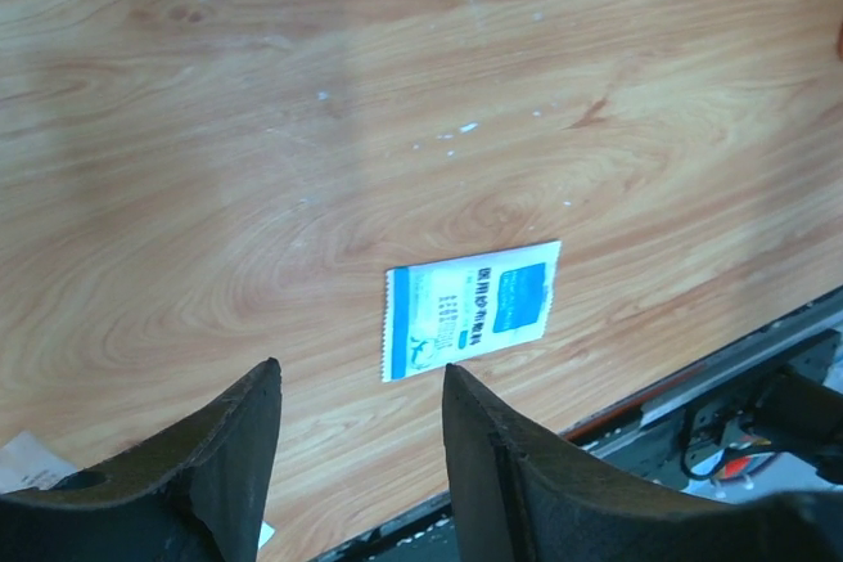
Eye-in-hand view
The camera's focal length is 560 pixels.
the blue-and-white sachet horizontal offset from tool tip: 5.4 centimetres right
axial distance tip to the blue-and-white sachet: 9.9 centimetres
